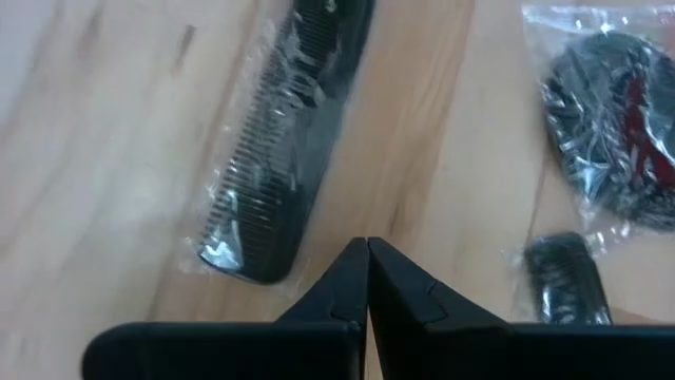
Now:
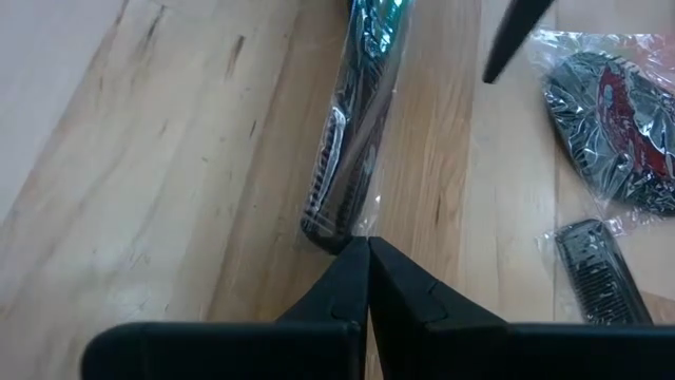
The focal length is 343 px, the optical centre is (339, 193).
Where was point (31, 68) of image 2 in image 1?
out of view
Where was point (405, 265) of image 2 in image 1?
on the gripper
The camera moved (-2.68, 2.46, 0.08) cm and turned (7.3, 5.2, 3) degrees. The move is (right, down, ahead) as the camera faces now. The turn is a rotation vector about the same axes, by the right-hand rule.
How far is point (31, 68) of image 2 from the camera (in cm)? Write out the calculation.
In image 1: out of view, so can't triangulate
Estimated depth ≈ 9.2 cm
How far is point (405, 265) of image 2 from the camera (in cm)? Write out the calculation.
In image 1: it moves with the camera, so can't triangulate
Estimated depth ≈ 8.3 cm
